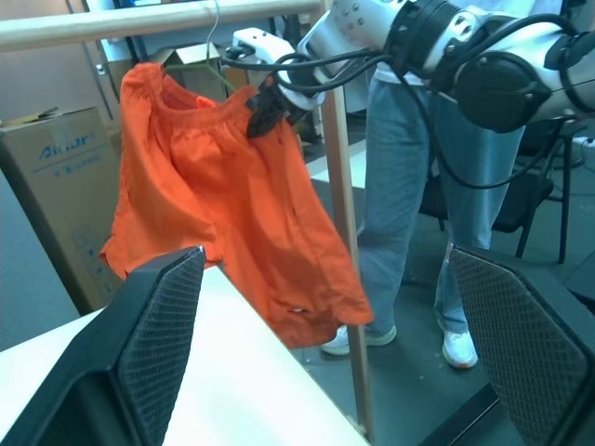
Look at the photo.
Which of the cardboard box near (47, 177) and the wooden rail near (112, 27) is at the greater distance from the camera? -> the cardboard box
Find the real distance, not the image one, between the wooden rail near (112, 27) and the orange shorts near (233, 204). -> approximately 9.7 inches
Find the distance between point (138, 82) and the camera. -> approximately 17.5 inches
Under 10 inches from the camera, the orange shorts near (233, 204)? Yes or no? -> no
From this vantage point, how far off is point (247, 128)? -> approximately 18.1 inches
